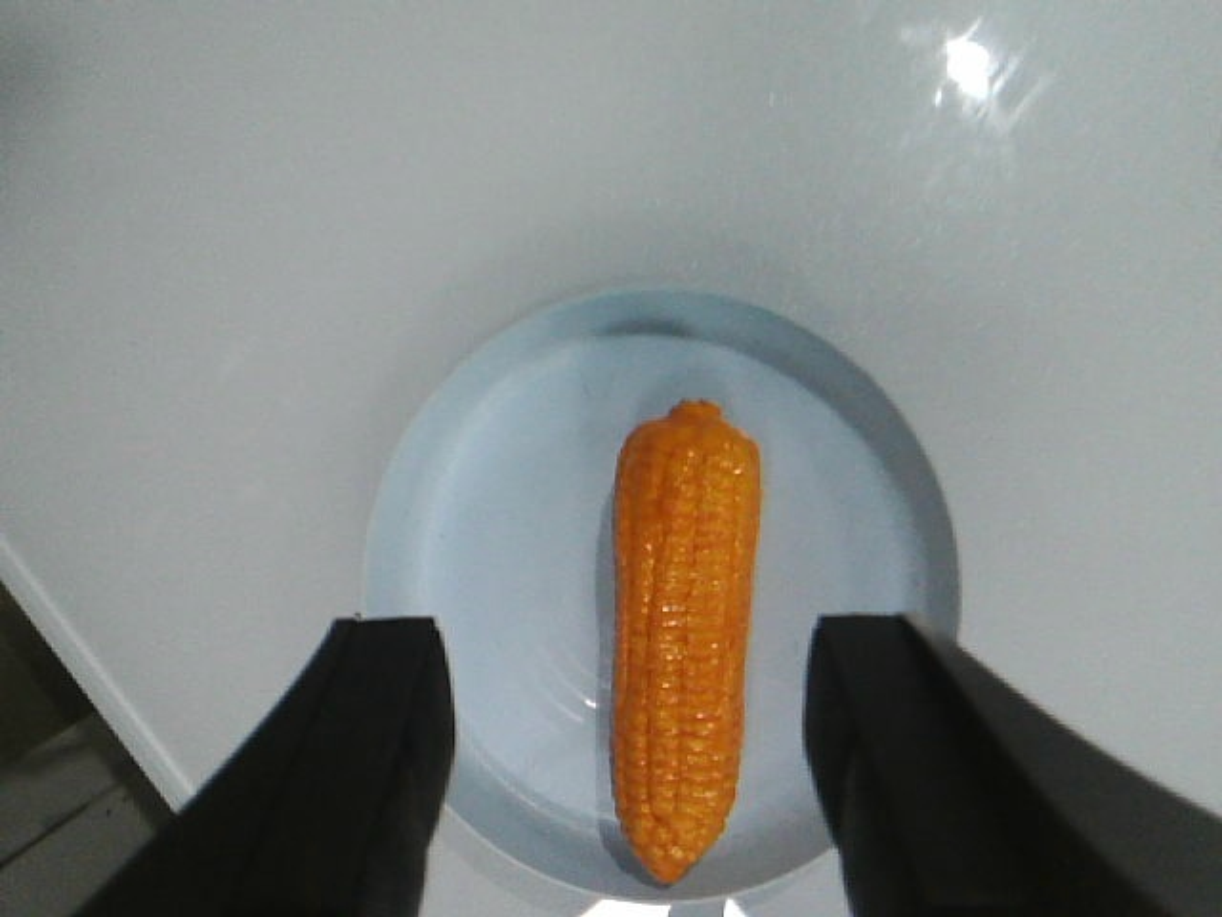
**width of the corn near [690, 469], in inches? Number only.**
1.4

